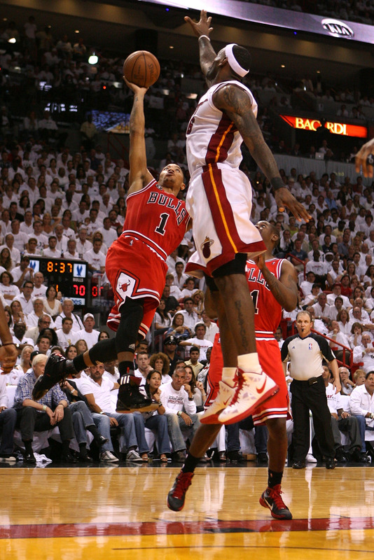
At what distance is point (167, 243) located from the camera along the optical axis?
19.0ft

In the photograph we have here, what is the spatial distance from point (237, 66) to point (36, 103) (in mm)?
15889

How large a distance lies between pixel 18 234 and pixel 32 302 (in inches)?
87.0

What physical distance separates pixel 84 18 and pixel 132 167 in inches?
763

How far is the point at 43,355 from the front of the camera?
9047 mm

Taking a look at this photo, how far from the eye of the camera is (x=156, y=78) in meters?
5.95

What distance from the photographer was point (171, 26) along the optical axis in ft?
79.2

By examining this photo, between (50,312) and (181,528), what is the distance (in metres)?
8.33

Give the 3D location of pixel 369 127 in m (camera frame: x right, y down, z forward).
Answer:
(7.08, -5.94, 27.83)

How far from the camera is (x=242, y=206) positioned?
3.81 m

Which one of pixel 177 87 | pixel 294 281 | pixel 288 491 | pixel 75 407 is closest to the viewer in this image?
pixel 294 281

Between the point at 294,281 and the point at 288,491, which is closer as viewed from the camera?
the point at 294,281

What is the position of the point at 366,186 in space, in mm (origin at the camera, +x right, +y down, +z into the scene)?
(6157, -3204, 24578)

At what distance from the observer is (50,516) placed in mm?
4020

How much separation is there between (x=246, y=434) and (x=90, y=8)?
1753cm

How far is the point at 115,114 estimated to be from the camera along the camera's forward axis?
20.9 m

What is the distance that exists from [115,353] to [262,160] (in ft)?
7.73

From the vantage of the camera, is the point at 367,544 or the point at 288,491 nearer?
the point at 367,544

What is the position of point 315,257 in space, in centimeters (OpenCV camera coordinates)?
(313, -55, 1747)

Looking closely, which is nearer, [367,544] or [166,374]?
[367,544]

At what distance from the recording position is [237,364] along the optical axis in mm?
3953

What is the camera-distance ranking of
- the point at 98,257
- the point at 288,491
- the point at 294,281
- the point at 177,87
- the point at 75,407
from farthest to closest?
1. the point at 177,87
2. the point at 98,257
3. the point at 75,407
4. the point at 288,491
5. the point at 294,281

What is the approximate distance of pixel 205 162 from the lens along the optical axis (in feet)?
13.0
